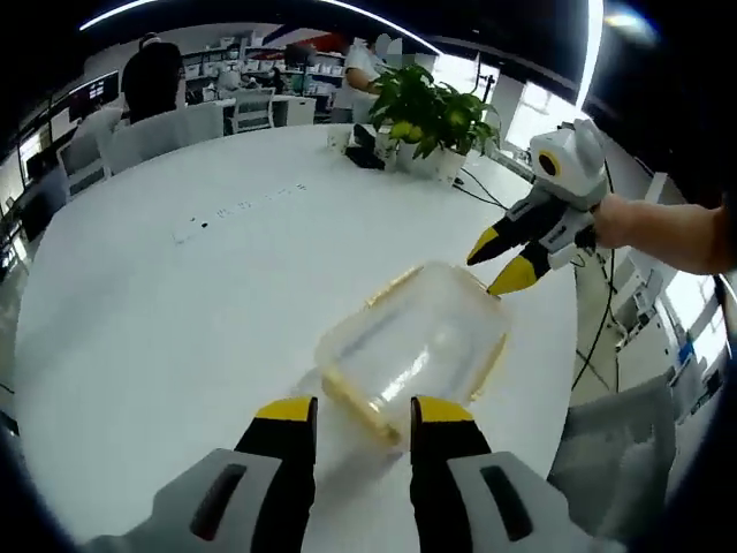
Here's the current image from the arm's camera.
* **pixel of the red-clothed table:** No red-clothed table in view.
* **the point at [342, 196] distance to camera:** 451 millimeters.
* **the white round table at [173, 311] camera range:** 210 millimeters.
